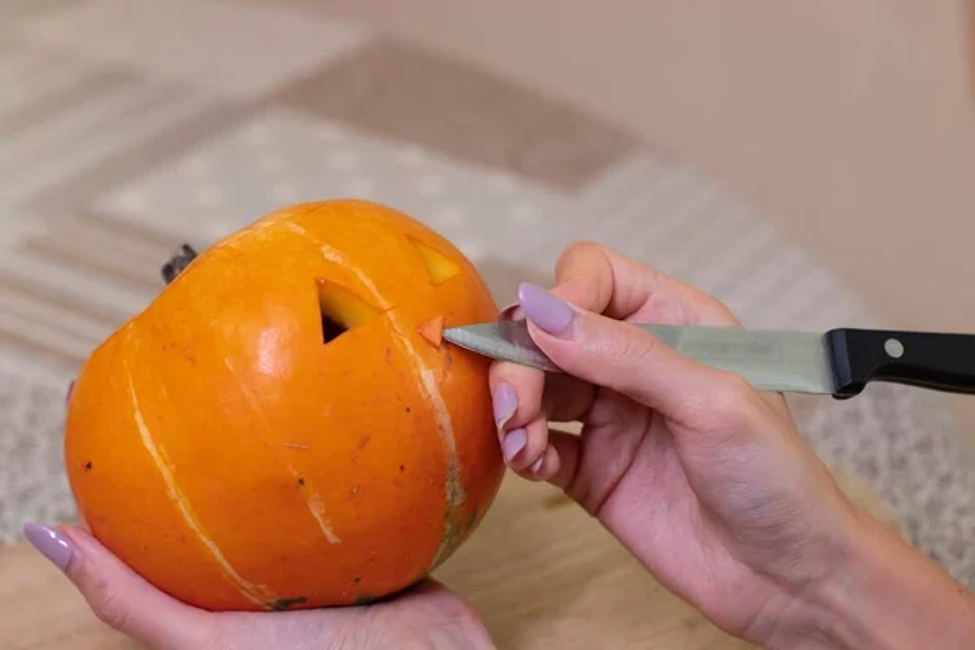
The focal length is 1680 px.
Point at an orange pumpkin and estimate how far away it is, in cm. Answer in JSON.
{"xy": [293, 415], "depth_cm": 47.8}
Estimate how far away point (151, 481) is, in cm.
48.7
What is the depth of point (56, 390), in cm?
70.1
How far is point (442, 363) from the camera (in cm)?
49.2
